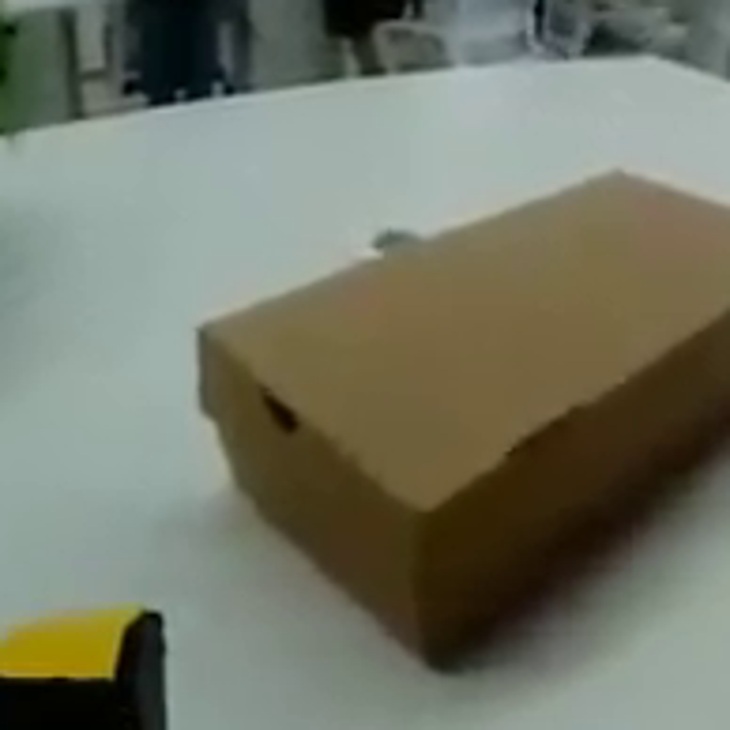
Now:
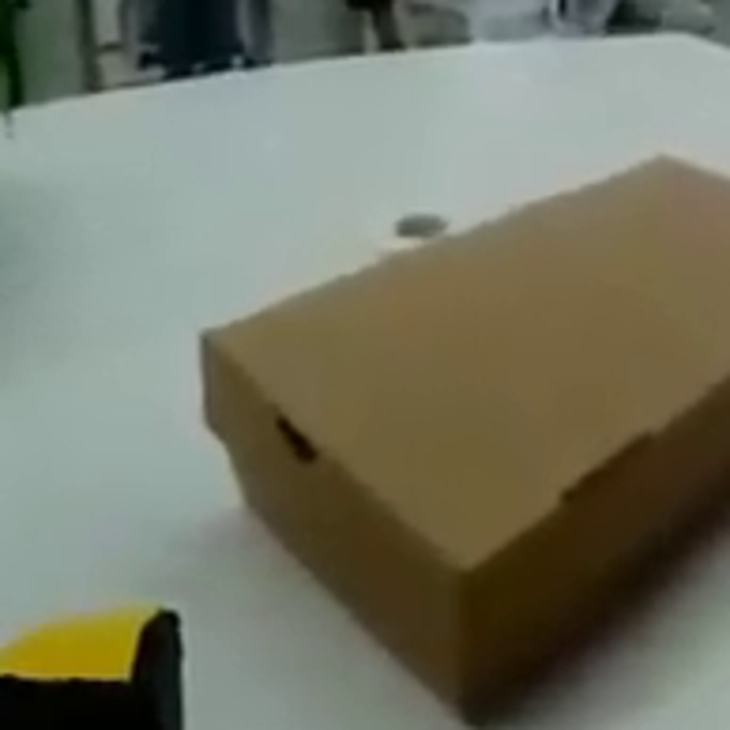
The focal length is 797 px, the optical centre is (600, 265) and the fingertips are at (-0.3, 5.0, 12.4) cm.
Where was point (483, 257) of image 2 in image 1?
[449, 261]
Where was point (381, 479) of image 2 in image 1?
[352, 439]
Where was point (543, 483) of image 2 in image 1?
[492, 443]
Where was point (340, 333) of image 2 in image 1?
[321, 325]
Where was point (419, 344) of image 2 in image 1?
[389, 332]
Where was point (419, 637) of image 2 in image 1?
[384, 587]
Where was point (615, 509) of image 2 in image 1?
[558, 474]
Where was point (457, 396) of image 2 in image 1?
[420, 375]
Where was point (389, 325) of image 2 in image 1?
[366, 319]
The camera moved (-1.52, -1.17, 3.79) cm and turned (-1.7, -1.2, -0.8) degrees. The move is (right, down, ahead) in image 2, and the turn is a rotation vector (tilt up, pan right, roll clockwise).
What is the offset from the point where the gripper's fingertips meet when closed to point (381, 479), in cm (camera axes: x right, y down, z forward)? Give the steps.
In image 1: (352, 439)
Lens distortion: noticeable, but triangulation still works here
Without the rotation = (352, 439) rotated by (1.7, 1.2, 0.8) degrees = (369, 410)
Shift in y = 410 − 479 = -69 px
Pixels from centre = 410 − 265 = 145 px
Depth = (focal length × move down − pixels from centre × move ahead) / shift = (797 × (-1.17) − 145 × 3.79) / (-69) = (-932.49 − 549.55) / (-69) = -1482.04 / (-69) = 21.5 cm
Right of the camera ≈ -6.2 cm
Down from the camera ≈ 6.1 cm
Offset = (right, down, depth) − fingertips = (-6.2, 6.1, 21.5) − (-0.3, 5.0, 12.4) = (-5.9, 1.1, 9.1) cm
If I closed now, would that point be between the fingertips? no
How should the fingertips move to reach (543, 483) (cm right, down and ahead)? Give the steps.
In image 1: (492, 443)
Lens distortion: small
Without the rotation = (492, 443) rotated by (1.7, 1.2, 0.8) degrees = (507, 417)
Shift in y = 417 − 483 = -66 px
Pixels from centre = 417 − 265 = 152 px
Depth = (focal length × move down − pixels from centre × move ahead) / shift = (797 × (-1.17) − 152 × 3.79) / (-66) = (-932.49 − 576.08) / (-66) = -1508.57 / (-66) = 22.9 cm
Right of the camera ≈ -1.7 cm
Down from the camera ≈ 6.5 cm
Offset = (right, down, depth) − fingertips = (-1.7, 6.5, 22.9) − (-0.3, 5.0, 12.4) = (-1.4, 1.5, 10.5) cm
If I closed now, would that point be between the fingertips? no
